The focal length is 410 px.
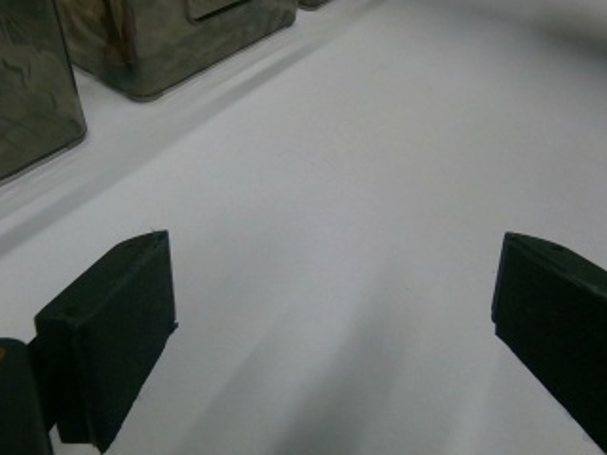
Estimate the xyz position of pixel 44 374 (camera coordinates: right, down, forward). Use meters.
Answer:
(-0.038, 0.022, 0.059)

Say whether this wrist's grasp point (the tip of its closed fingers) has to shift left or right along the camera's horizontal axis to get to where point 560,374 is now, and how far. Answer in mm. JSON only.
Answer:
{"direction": "right", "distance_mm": 41}

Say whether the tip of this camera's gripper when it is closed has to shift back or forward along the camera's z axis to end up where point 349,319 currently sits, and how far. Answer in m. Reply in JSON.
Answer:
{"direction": "forward", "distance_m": 0.040}

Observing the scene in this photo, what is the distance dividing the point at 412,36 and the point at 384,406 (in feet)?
0.933

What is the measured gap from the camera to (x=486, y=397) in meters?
0.143

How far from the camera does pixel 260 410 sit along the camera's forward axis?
0.419ft

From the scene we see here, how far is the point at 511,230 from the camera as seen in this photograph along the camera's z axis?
0.654 ft

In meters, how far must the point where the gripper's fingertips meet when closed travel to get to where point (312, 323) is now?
0.046

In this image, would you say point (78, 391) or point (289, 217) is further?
point (289, 217)

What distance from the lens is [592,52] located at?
358 millimetres

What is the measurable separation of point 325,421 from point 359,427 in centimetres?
1.1

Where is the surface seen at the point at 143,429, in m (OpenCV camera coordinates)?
(-0.047, 0.059, 0.119)

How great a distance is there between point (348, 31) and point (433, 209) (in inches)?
7.06

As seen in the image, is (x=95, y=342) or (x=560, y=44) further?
(x=560, y=44)

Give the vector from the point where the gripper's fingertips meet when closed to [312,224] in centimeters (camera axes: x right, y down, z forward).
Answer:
(-0.4, -0.9, 6.7)

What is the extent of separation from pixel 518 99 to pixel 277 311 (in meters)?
0.240

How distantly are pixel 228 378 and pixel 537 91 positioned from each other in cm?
29.2

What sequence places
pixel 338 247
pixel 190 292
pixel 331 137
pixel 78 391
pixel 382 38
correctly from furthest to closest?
1. pixel 382 38
2. pixel 331 137
3. pixel 338 247
4. pixel 190 292
5. pixel 78 391

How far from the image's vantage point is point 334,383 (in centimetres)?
13.7

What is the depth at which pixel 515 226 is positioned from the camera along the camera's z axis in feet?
0.661

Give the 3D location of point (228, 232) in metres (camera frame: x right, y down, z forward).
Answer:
(-0.031, 0.002, 0.170)

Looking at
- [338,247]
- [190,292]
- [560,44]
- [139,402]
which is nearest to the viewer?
[139,402]

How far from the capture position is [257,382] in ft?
0.436

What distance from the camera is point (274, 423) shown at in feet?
0.413

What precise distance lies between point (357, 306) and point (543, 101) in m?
0.230

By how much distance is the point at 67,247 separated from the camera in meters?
0.153

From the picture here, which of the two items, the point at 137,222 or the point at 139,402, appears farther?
the point at 137,222
